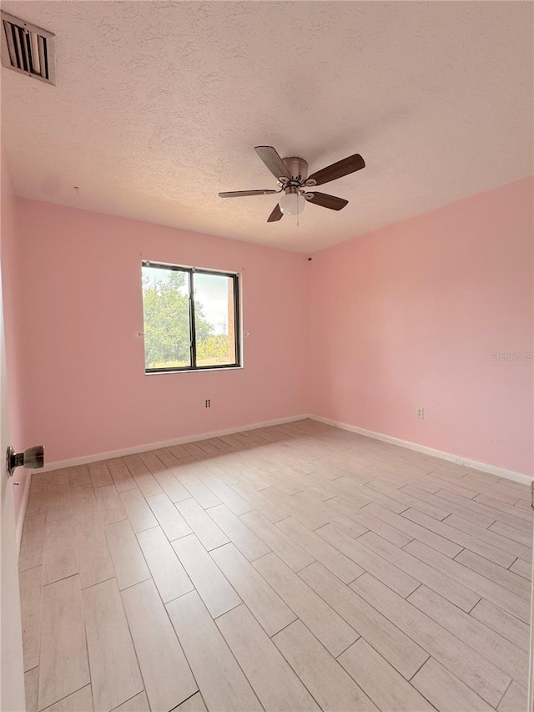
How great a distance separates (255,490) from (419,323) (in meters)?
2.50

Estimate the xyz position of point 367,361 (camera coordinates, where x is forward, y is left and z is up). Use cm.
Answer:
(400, -134, -8)

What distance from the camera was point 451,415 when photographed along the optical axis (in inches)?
124

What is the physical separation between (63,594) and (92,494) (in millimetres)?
1063

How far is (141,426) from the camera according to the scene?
3.47 metres

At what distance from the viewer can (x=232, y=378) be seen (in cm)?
414

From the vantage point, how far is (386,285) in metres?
3.70

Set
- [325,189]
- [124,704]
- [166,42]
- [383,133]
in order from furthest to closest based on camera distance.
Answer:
[325,189]
[383,133]
[166,42]
[124,704]

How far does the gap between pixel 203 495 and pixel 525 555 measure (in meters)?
2.17

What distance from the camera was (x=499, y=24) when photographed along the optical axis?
1278 millimetres

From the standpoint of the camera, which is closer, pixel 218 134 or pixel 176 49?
pixel 176 49

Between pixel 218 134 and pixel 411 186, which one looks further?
pixel 411 186

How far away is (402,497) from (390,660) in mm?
1357

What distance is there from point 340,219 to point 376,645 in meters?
3.47

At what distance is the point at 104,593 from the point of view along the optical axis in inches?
61.3

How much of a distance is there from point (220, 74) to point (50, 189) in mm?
2033

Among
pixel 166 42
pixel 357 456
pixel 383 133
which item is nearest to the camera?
pixel 166 42

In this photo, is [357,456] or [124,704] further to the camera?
[357,456]

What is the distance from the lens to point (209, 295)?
158 inches

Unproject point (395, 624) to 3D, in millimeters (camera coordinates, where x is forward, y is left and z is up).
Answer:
(1370, -583, -1222)

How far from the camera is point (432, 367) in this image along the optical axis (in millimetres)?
3299

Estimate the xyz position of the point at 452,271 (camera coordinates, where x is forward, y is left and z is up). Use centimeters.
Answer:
(307, -189, 86)

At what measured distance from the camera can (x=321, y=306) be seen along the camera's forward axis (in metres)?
4.67
